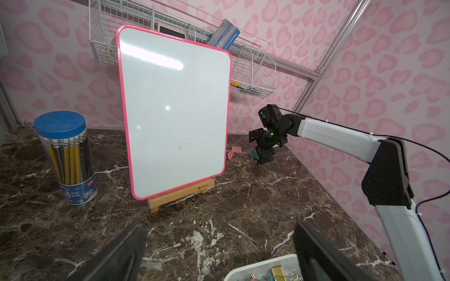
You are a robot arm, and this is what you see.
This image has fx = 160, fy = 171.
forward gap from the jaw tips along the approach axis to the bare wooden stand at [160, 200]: 21.8cm
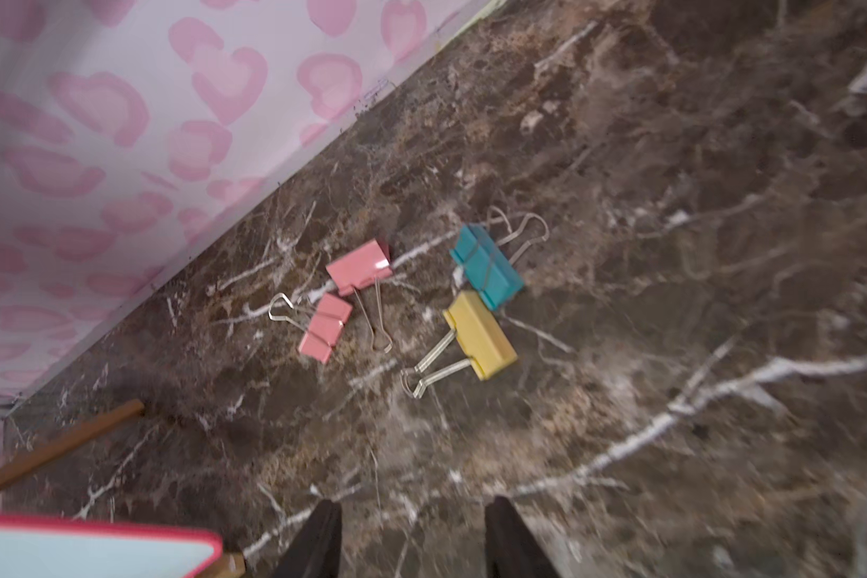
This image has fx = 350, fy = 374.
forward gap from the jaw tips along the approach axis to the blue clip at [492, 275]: 15.3cm
